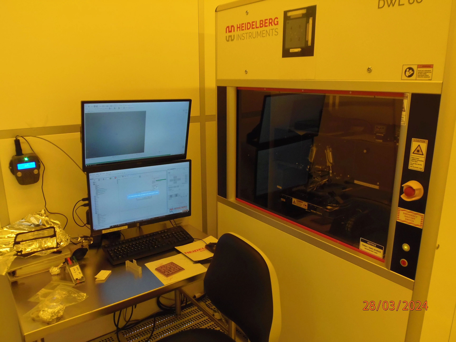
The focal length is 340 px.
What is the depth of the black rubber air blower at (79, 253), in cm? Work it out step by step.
Endpoints: (86, 247), (76, 259)
True span ≈ 7.9 cm
Span in pixels = √((86 − 76)² + (259 − 247)²) = 16 px
Distance from the camera = focal length × true span / span in pixels = 340 × 7.9 / 16 = 167.9 cm
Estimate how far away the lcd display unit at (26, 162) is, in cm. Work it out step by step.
Endpoints: (18, 138), (18, 183)
True span ≈ 20.2 cm
Span in pixels = 183 − 138 = 45 px
Distance from the camera = focal length × true span / span in pixels = 340 × 20.2 / 45 = 152.6 cm
